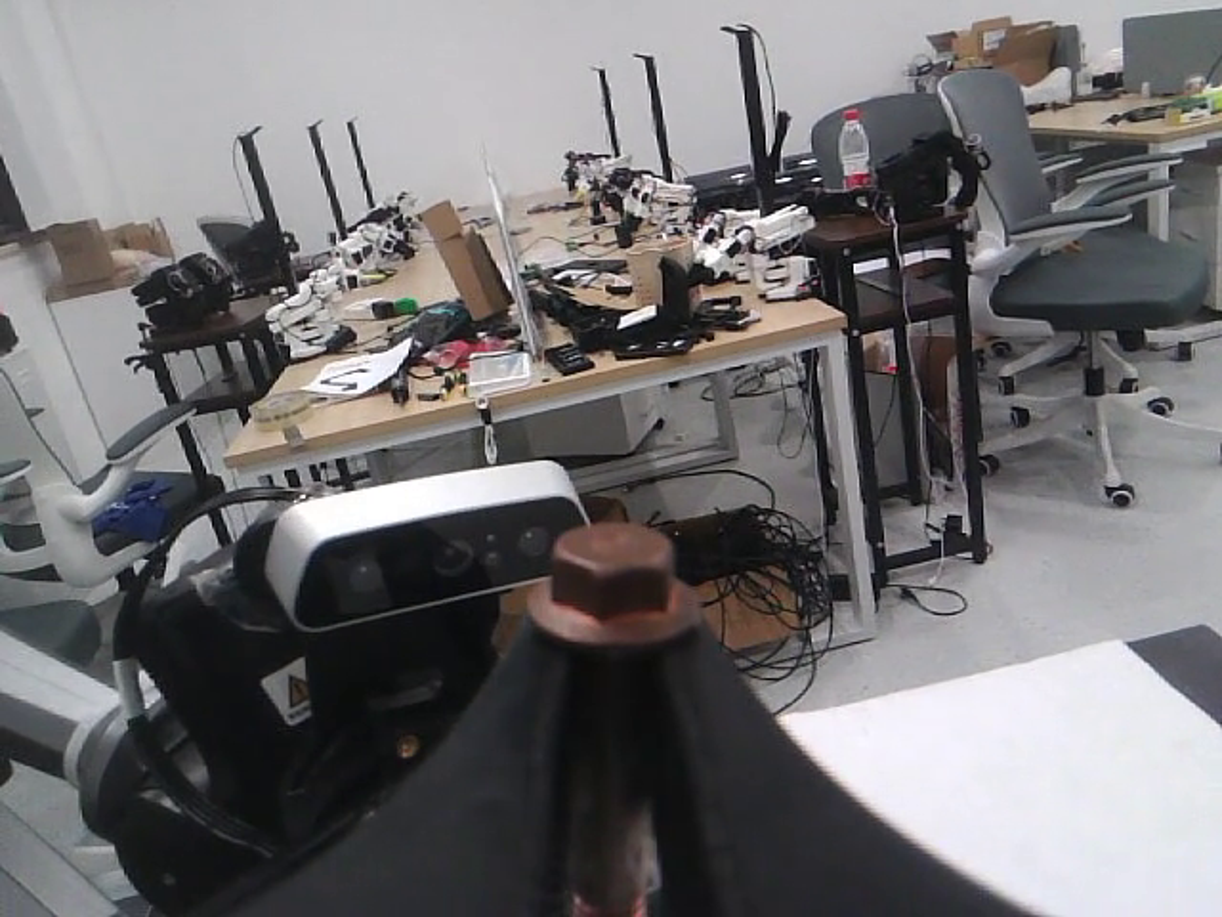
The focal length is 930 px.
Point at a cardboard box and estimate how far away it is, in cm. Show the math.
Position in the image: (83, 249)
Edge pixels: (73, 222), (87, 283)
Size in the image = sqrt((87 - 73)^2 + (283 - 222)^2) = 63 px
Real size: about 23.6 cm
Distance = focal length * real size / size in the image = 930 * 23.6 / 63 = 348.4 cm
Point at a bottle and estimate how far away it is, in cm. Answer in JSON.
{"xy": [854, 144], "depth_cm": 217.6}
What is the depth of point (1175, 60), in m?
3.39
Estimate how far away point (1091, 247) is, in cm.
269.2
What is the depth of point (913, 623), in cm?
206.1
